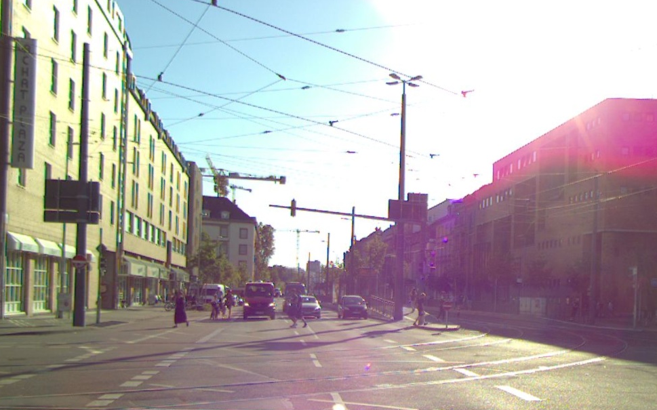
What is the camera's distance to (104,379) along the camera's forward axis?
11856 mm

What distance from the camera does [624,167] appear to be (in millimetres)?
64498

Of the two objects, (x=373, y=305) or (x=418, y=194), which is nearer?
(x=418, y=194)

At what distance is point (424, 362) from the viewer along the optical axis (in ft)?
48.5

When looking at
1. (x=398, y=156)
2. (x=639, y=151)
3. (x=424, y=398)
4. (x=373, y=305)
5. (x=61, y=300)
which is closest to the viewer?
(x=424, y=398)

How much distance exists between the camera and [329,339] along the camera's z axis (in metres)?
22.5

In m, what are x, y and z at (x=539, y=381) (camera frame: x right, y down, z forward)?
(3.87, 3.11, 11.66)

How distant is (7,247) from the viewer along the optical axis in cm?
3262

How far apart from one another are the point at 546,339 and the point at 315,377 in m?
14.1

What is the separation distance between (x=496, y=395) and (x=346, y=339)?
12677 millimetres

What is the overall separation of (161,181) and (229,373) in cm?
6904

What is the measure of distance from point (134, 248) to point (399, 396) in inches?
2244

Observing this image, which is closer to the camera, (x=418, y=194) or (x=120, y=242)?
(x=418, y=194)

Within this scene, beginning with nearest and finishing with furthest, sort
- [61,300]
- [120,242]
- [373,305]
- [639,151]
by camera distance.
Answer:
[61,300], [373,305], [120,242], [639,151]

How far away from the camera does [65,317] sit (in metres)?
35.5

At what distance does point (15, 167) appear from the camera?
32.8 metres

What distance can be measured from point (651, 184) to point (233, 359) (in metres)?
59.8

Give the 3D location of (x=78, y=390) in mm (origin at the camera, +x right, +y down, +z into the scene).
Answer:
(-3755, 2731, 10465)

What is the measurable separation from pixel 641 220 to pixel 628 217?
49.7 inches

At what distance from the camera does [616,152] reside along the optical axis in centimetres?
6480

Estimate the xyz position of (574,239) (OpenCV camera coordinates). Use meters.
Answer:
(26.71, 3.47, 69.81)

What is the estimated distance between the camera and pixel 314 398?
31.5 feet

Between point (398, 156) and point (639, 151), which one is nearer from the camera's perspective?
point (398, 156)
